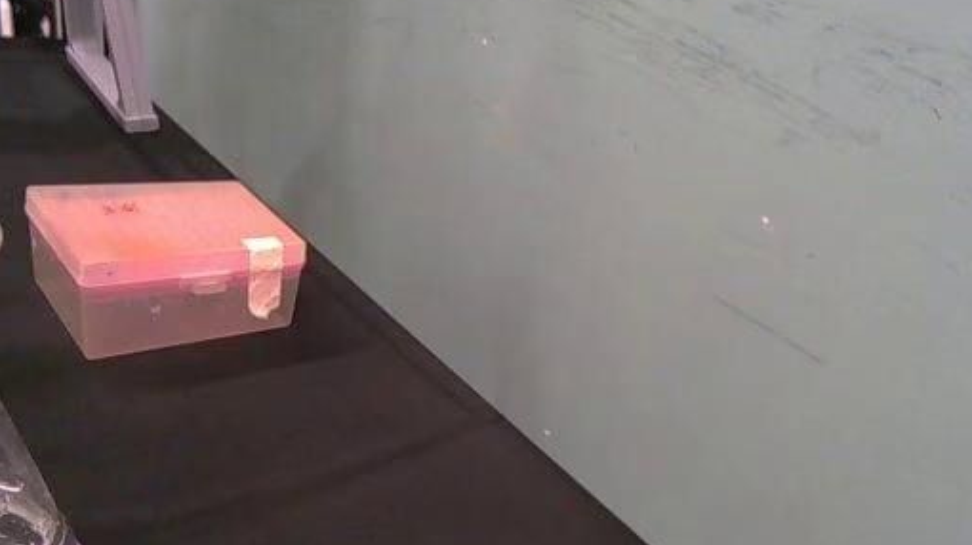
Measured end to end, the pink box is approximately 13.4 cm.
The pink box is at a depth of 35.3 cm.
